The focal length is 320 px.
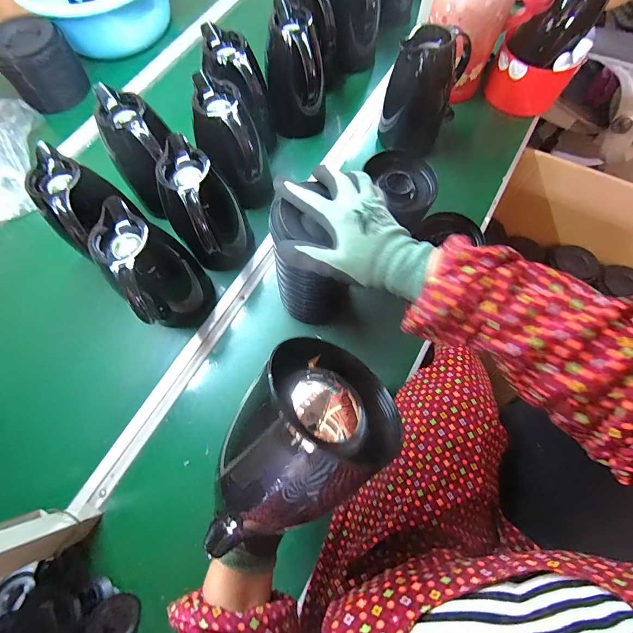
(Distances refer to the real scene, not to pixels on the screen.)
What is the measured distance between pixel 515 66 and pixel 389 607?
0.956 metres

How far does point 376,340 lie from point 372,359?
36 millimetres

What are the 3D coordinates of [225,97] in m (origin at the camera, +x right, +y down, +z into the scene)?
(-0.154, -0.371, 0.541)

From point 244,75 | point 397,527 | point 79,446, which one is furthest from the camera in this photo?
point 79,446

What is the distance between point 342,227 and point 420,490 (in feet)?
1.032

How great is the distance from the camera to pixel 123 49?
86.2 cm

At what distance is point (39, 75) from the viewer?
727mm

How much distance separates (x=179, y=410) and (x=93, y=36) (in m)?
0.966

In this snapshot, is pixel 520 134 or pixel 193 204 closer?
pixel 193 204

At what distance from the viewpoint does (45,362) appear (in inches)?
27.62

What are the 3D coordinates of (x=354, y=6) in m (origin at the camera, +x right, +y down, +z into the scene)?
(0.085, -0.697, 0.718)

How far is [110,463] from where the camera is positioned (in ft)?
1.703

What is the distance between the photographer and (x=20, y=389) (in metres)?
0.635

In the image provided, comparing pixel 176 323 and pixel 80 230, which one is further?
pixel 176 323

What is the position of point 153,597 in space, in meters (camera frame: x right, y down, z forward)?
(-0.234, 0.403, 0.457)

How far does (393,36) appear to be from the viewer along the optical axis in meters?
0.901

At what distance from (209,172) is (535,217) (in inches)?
34.83

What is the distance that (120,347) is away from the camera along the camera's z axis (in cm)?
81.7

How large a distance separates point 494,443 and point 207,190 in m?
0.543

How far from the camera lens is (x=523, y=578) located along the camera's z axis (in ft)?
0.764

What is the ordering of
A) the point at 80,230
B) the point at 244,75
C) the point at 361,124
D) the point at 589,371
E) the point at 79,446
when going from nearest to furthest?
the point at 589,371 → the point at 80,230 → the point at 244,75 → the point at 79,446 → the point at 361,124

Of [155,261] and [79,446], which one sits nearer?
[155,261]

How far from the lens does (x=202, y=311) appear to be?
61.1 centimetres
